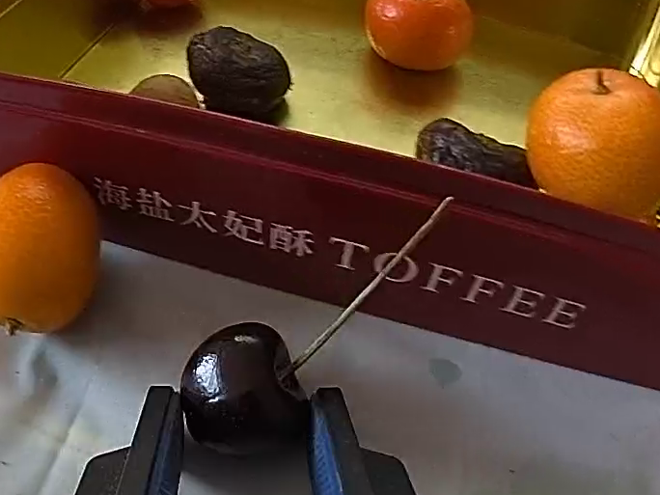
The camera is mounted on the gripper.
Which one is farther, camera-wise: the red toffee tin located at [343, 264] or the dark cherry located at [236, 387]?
The red toffee tin.
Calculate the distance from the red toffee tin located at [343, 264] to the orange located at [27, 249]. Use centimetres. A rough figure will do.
7 cm.
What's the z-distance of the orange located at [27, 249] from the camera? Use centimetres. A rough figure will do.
13 cm.
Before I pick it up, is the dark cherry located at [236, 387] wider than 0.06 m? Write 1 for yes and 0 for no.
0
